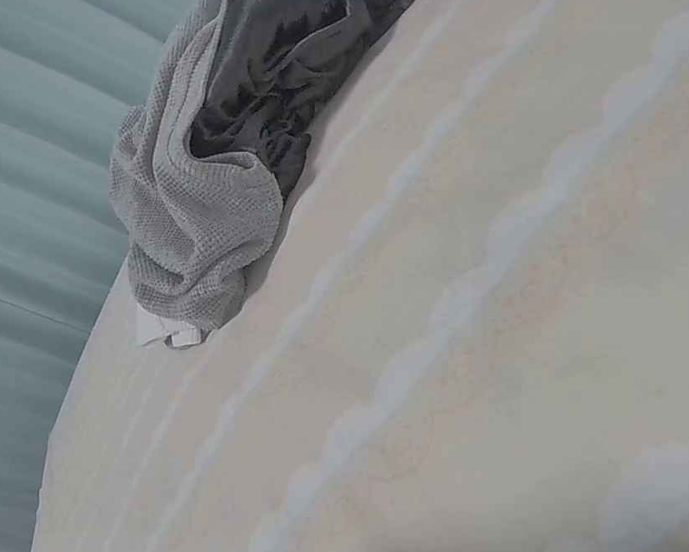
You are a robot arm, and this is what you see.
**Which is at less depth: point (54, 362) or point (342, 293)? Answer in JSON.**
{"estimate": "point (342, 293)"}

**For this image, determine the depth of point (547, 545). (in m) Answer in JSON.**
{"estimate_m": 0.073}

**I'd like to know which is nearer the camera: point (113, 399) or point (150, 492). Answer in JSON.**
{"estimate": "point (150, 492)"}

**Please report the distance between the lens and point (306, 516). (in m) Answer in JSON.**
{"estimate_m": 0.132}

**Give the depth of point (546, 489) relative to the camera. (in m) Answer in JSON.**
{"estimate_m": 0.080}

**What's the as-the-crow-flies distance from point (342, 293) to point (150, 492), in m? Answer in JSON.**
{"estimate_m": 0.207}

